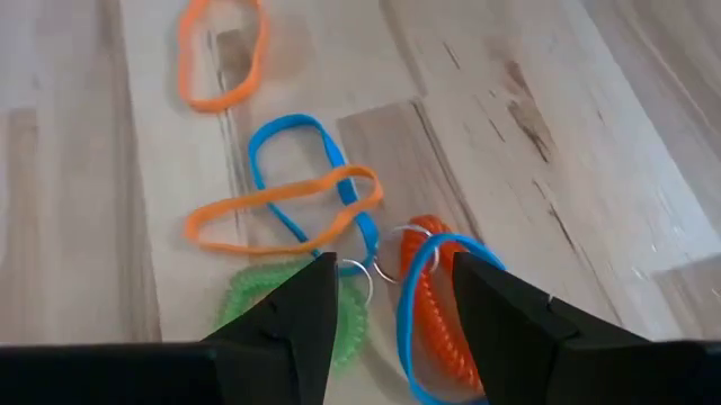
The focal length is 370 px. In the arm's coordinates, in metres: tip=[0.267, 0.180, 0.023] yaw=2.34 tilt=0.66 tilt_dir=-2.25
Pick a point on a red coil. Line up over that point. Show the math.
Red coil: at (442, 333)
Where the gripper would land: (404, 270)
Gap right in the image ≈ 0.014 m
Gap up in the image ≈ -0.022 m
Image right, in the arm's axes = (cos(yaw), sin(yaw)) = (cos(2.34), sin(2.34)) = (-0.696, 0.718)
Image up, in the arm's axes = (-sin(yaw), cos(yaw)) = (-0.718, -0.696)
Move = gap right × image right + gap up × image up = 0.014 × (-0.696, 0.718) + (-0.022) × (-0.718, -0.696) = (0.006, 0.025) m
Goal = tip + move = (0.267, 0.180) + (0.006, 0.025) = (0.273, 0.205) m
Length of the move = √(0.006² + 0.025²) = 0.026 m
Lined up before moving (within 0.02 m)? 0.026 ≥ 0.02, so no
